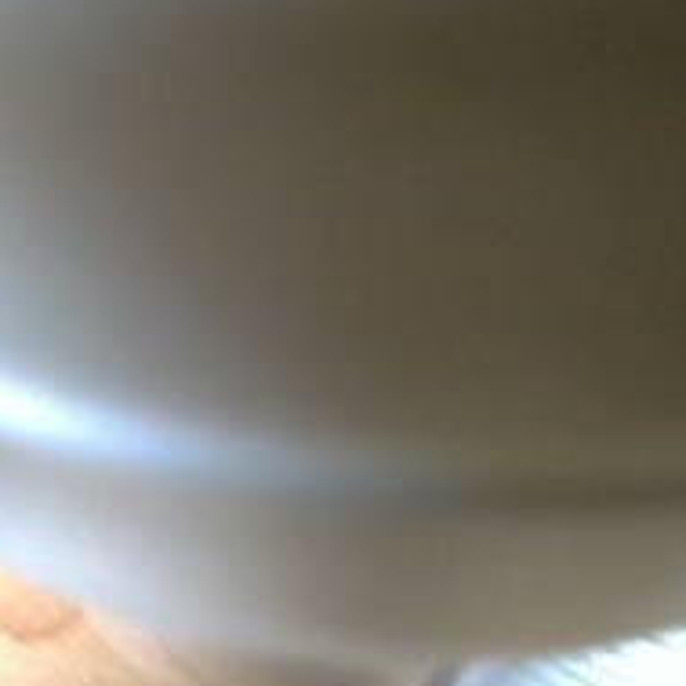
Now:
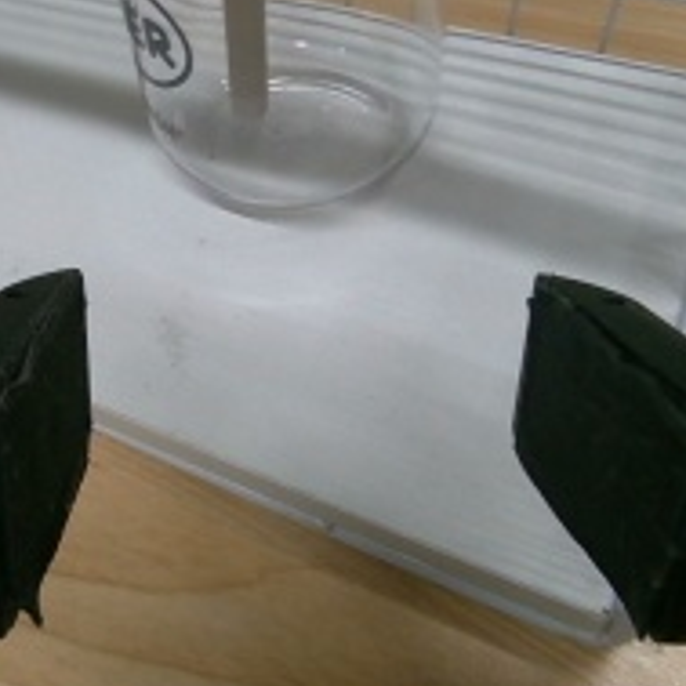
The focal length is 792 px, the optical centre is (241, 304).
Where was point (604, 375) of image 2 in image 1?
on the gripper
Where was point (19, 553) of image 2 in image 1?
on the gripper
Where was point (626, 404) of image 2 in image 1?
on the gripper
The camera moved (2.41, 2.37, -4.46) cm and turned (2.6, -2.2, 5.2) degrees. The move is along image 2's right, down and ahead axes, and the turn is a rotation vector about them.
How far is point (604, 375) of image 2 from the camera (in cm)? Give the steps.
In image 1: it moves with the camera, so can't triangulate
Estimated depth ≈ 8.4 cm
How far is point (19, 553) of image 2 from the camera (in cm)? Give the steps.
In image 1: it moves with the camera, so can't triangulate
Estimated depth ≈ 7.7 cm
